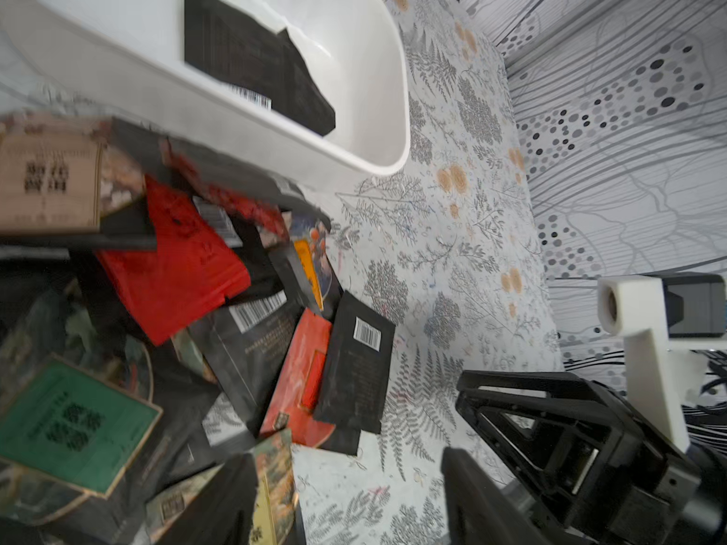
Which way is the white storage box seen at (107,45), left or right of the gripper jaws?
Left.
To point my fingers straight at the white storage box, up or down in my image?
Up.
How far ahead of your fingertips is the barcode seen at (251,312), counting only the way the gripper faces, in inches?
About 3.9 inches.
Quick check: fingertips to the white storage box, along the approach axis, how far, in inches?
About 3.8 inches.
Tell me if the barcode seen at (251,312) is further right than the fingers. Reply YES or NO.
NO.
